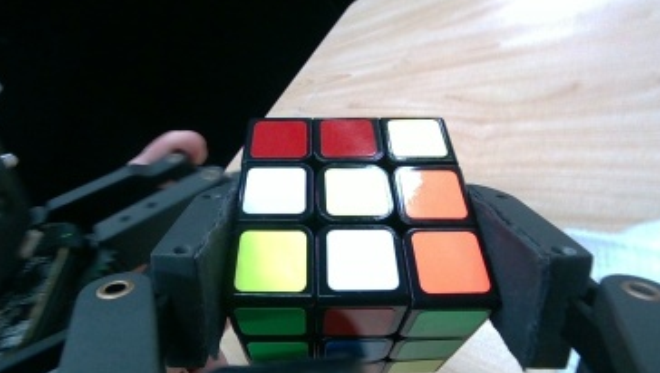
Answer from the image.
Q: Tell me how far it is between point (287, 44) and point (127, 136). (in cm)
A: 57.3 cm
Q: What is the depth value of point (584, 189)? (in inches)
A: 8.4 in
